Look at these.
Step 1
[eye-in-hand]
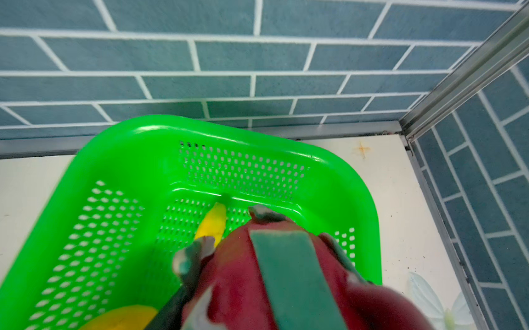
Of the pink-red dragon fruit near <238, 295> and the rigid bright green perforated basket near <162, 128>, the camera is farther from the rigid bright green perforated basket.
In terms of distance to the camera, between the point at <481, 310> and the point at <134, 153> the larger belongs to the point at <481, 310>.
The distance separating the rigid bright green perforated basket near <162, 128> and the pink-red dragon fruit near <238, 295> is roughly one hundred seventy-three millimetres.
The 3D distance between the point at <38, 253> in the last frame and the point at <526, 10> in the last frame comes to four hundred eighty-four millimetres.
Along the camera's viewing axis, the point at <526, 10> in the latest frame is two hundred twenty-two millimetres out.
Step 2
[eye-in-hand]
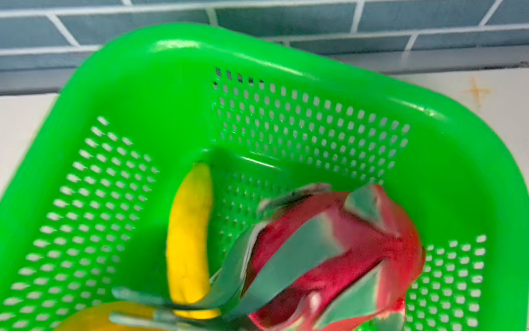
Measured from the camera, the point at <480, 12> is three hundred millimetres away.
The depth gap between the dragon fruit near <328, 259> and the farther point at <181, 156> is one hundred twelve millimetres.
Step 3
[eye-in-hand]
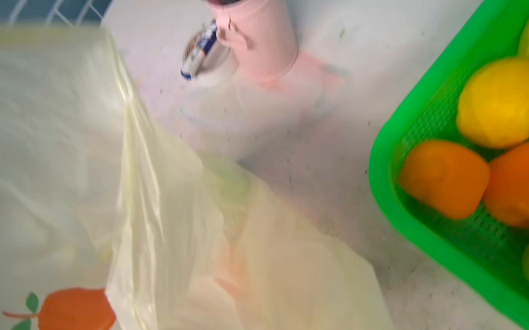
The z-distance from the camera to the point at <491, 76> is two hundred twenty-six millimetres.
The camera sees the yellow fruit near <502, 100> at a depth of two hundred fourteen millimetres.
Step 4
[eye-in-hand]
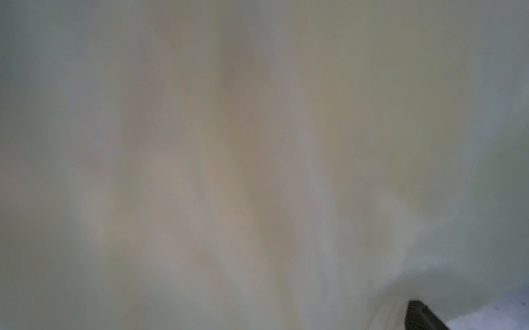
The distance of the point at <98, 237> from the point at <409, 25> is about two hundred seven millimetres.
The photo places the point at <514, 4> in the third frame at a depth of two hundred thirty-one millimetres.
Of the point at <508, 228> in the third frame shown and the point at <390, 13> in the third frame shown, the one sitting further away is the point at <390, 13> in the third frame shown.
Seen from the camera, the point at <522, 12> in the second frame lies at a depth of three hundred one millimetres.
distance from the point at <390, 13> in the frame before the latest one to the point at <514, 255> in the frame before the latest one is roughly three hundred thirty millimetres
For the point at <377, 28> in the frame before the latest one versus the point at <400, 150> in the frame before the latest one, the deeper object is the point at <377, 28> in the frame before the latest one.
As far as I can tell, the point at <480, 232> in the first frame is three hundred seven millimetres from the camera.
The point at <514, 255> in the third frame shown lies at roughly two hundred eighteen millimetres from the camera.
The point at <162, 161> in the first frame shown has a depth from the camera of two hundred twenty-nine millimetres.
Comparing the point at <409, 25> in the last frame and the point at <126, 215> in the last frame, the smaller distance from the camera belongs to the point at <409, 25> in the last frame.
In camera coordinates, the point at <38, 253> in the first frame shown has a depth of one hundred forty-three millimetres.
